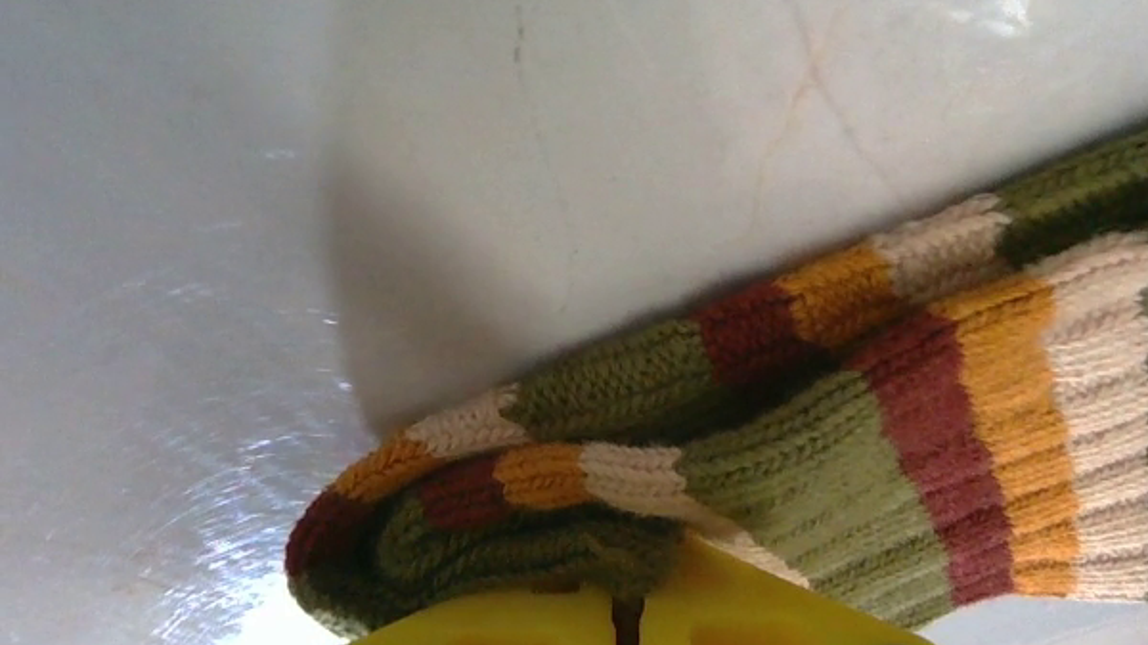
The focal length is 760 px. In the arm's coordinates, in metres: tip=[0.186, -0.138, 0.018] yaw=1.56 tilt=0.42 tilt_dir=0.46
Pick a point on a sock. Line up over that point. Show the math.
Sock: at (1009, 429)
Spot straight below the gripper: (615, 526)
Gap right in the image: about 0.046 m
Gap up in the image: about 0.016 m
Image right, in the arm's axes = (cos(yaw), sin(yaw)) = (cos(1.56), sin(1.56)) = (0.011, 1.000)
Image up, in the arm's axes = (-sin(yaw), cos(yaw)) = (-1.000, 0.011)
Move = gap right * image right + gap up * image up = 0.046 * (0.011, 1.000) + 0.016 * (-1.000, 0.011) = (-0.015, 0.046) m
Goal = tip + move = (0.186, -0.138) + (-0.015, 0.046) = (0.171, -0.092) m
Length of the move = sqrt((-0.015)^2 + 0.046^2) = 0.048 m
Lined up to begin with (within 0.02 m)? 0.048 >= 0.02, so no
